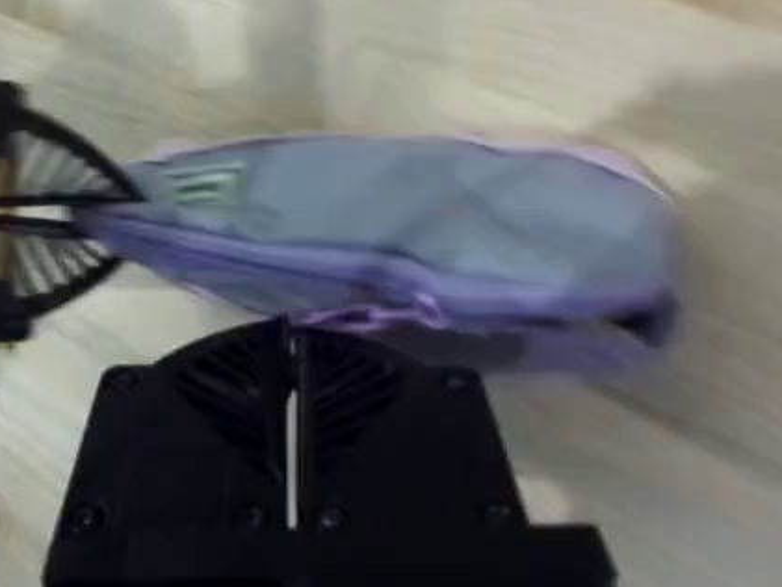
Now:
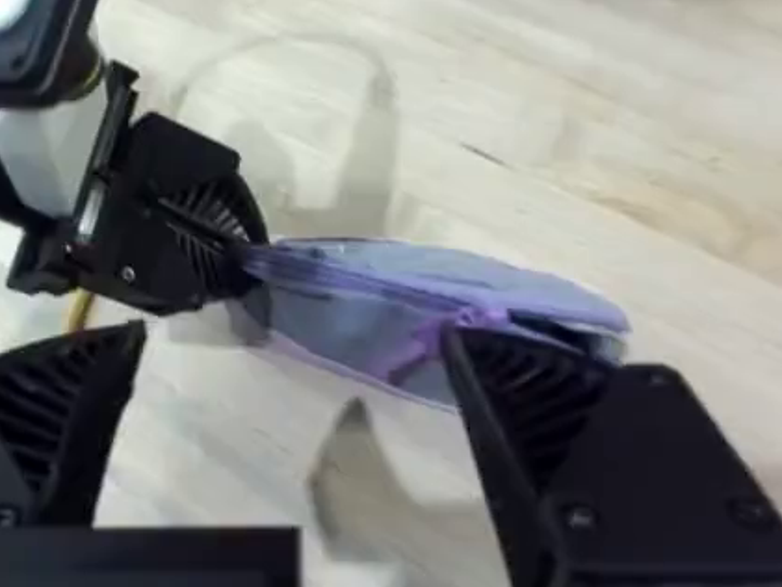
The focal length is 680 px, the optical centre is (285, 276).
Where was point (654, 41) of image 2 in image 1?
out of view
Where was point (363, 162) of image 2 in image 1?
out of view
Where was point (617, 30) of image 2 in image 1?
out of view
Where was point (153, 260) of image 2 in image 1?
out of view
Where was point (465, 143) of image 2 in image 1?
out of view
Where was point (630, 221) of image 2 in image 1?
[701, 15]
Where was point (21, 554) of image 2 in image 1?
on the gripper
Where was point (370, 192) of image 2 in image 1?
[292, 42]
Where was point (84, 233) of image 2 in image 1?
out of view
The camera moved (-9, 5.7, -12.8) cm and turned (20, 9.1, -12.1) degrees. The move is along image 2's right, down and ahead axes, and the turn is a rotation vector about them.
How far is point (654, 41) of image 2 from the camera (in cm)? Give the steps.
Match in image 1: out of view, so can't triangulate
Depth: about 41.1 cm
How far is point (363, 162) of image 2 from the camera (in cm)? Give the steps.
Match in image 1: out of view, so can't triangulate
Depth: about 44.6 cm
